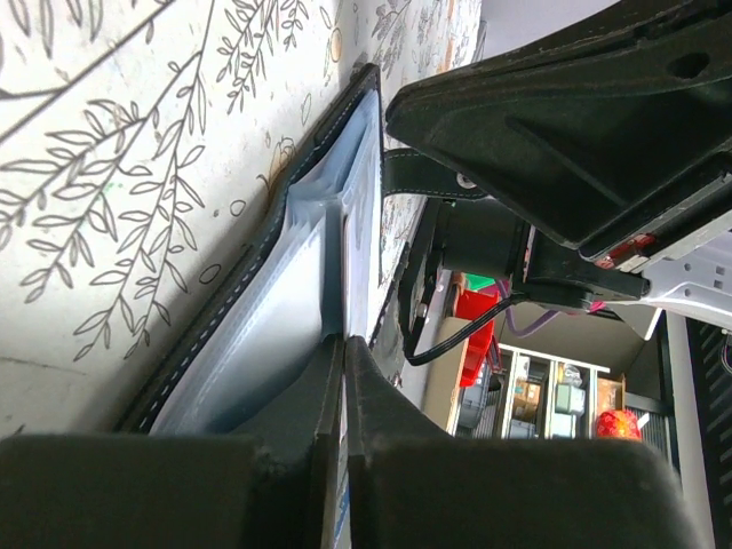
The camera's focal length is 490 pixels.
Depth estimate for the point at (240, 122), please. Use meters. 0.098m
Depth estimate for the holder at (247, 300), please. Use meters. 0.099m
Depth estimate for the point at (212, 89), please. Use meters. 0.086m
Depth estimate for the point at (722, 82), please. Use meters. 0.133m
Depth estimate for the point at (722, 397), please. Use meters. 3.903m
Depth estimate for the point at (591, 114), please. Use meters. 0.148m
